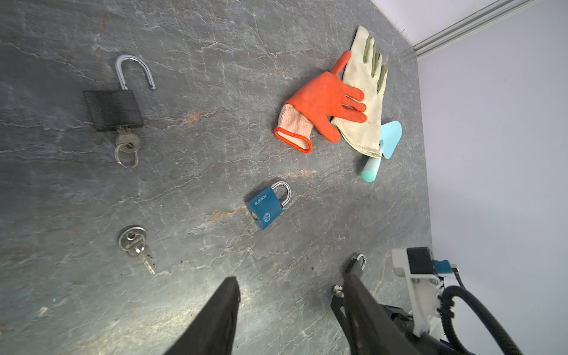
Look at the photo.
how much the gripper must go left-right, up-down and front-back for touching the black padlock at (113,109)? No need to be exact. Use a full sentence. The fingertips will meet the black padlock at (113,109) after a gripper-frame move of 14 cm to the left, 6 cm up and 11 cm forward.
Current distance from fingertips to the blue padlock at (267,204)? No need to be exact. Use a full sentence. The blue padlock at (267,204) lies roughly 15 cm from the fingertips.
